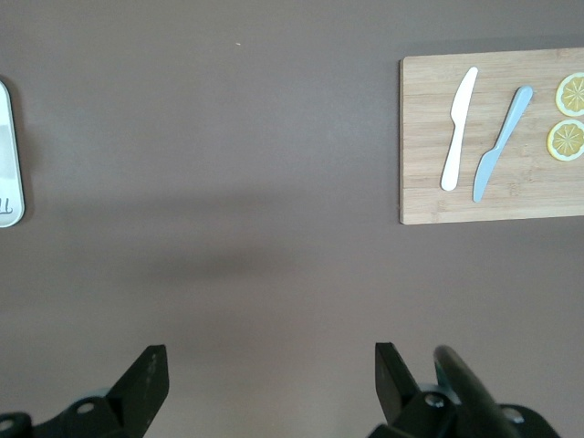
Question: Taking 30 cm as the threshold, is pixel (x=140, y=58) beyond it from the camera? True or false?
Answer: True

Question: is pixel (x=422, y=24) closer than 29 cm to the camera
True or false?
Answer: False

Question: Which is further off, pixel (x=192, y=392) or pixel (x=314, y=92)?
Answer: pixel (x=192, y=392)

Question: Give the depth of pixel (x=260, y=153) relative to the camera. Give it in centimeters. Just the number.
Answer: 51.9

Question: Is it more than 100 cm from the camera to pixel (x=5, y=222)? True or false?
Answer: False

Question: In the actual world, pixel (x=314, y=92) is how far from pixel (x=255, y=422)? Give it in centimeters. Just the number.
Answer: 54.6

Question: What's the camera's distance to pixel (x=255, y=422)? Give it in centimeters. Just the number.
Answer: 60.1

